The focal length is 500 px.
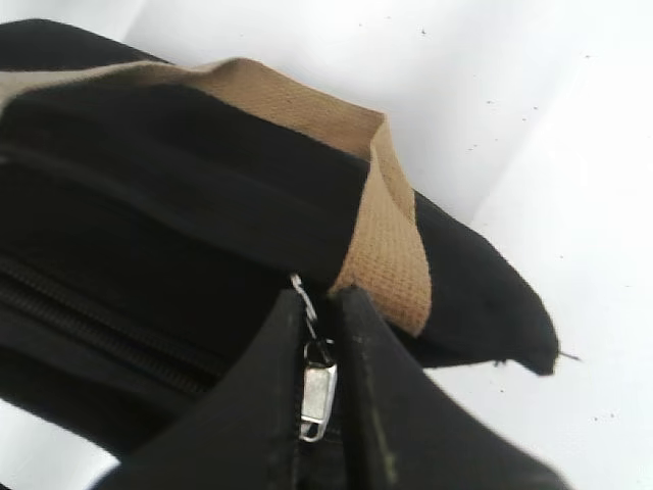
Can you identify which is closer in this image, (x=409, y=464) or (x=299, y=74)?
(x=409, y=464)

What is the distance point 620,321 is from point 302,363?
280 mm

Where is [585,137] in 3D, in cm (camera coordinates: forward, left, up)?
(29.6, -15.0, 5.2)

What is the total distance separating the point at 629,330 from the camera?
31.0 cm

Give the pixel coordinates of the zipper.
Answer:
[102,317]

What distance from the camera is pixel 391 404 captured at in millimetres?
73

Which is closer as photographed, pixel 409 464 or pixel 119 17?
pixel 409 464

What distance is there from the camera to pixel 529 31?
0.285 meters

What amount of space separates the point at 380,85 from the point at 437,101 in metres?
0.035

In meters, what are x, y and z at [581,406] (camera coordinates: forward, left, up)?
(0.316, -0.158, -0.113)

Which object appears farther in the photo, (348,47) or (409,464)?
(348,47)

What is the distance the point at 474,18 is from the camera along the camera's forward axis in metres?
0.287

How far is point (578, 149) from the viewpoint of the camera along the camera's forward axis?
0.297m

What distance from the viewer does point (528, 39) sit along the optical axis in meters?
0.286

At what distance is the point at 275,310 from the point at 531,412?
0.273m

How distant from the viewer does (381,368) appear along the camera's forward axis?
0.274 ft

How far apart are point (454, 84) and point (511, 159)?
0.056 m

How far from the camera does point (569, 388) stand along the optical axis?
315mm
